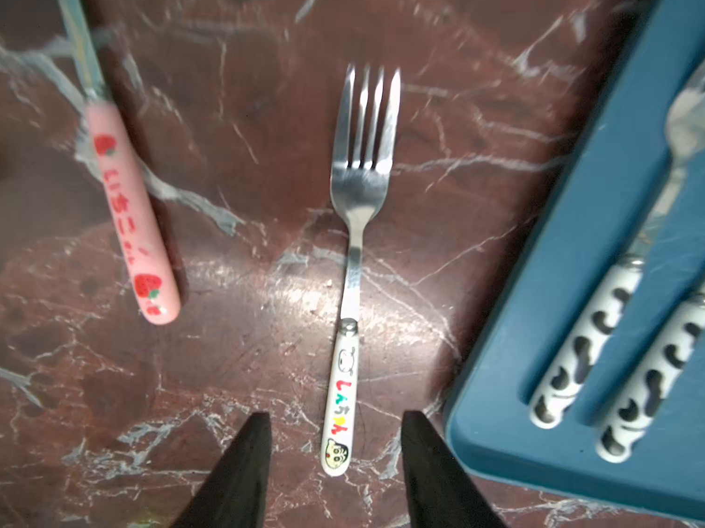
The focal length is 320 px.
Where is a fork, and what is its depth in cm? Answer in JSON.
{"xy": [359, 174], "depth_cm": 12.6}
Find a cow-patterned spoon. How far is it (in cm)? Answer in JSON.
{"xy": [627, 421], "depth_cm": 14.9}
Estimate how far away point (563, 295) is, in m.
0.143
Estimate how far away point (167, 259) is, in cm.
12.9
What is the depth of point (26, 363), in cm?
14.6
